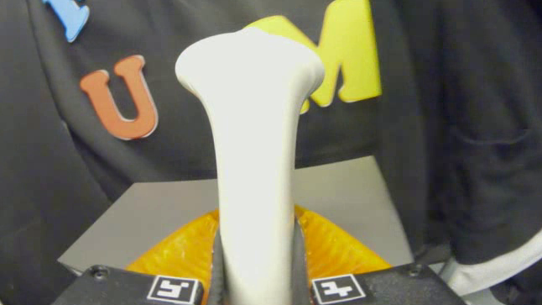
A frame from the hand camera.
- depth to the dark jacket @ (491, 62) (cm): 17
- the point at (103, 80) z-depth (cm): 70
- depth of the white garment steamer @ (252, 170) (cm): 11
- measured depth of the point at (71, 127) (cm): 78
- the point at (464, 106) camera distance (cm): 22
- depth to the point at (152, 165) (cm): 84
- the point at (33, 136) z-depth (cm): 63
